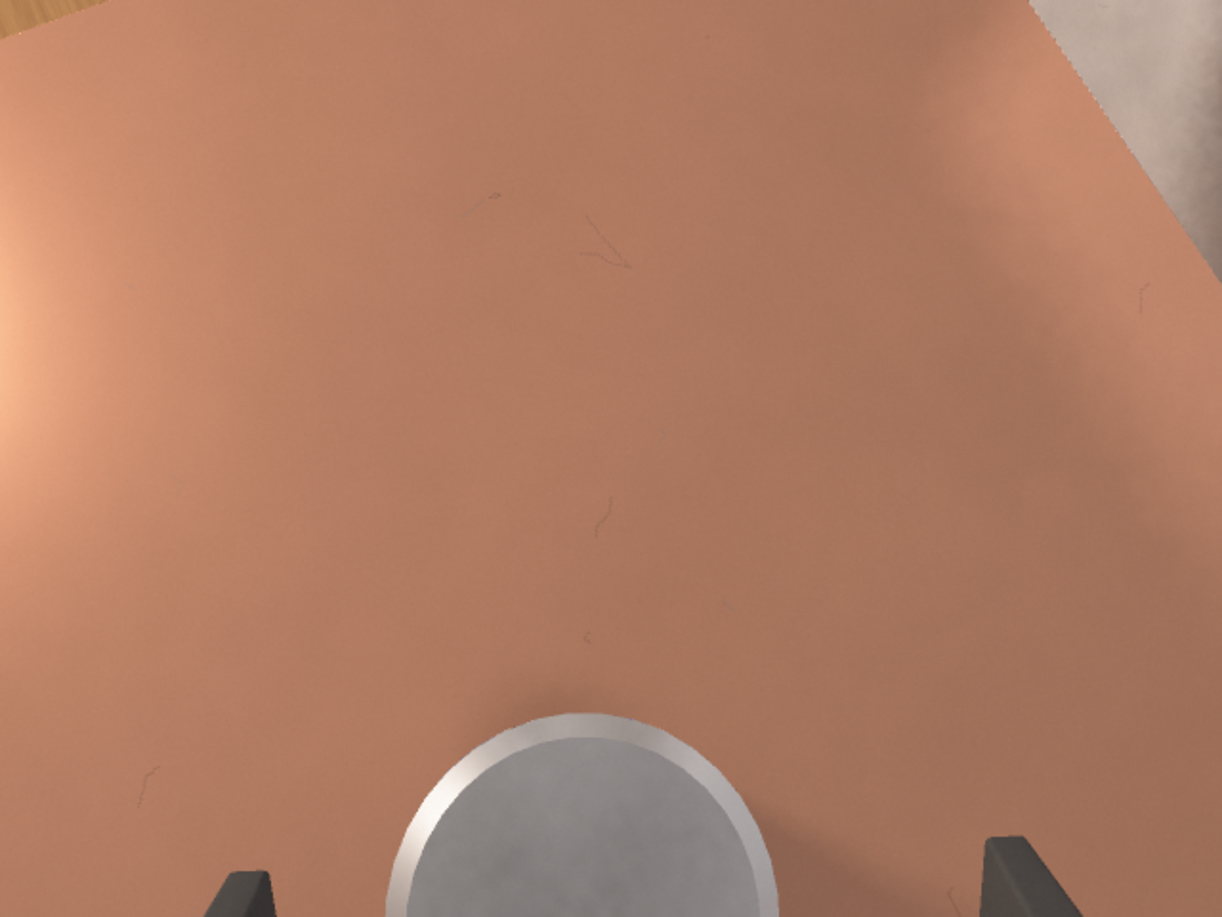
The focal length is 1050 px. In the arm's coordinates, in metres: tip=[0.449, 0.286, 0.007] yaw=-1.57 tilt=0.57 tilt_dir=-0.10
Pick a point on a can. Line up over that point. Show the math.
Can: at (583, 830)
Going straight down, the gripper lands at: (597, 838)
Offset right in the picture ≈ -0.003 m
Offset up in the picture ≈ 0.002 m
Picture right, in the arm's axes = (cos(yaw), sin(yaw)) = (cos(-1.57), sin(-1.57)) = (0.001, -1.000)
Picture up, in the arm's axes = (-sin(yaw), cos(yaw)) = (1.000, 0.001)
Move = offset right * picture right + offset up * picture up = -0.003 * (0.001, -1.000) + 0.002 * (1.000, 0.001) = (0.002, 0.003) m
Goal = tip + move = (0.449, 0.286) + (0.002, 0.003) = (0.451, 0.289) m
Distance to move = sqrt(0.002^2 + 0.003^2) = 0.004 m
Lined up before moving (within 0.02 m)? 0.004 < 0.02, so yes
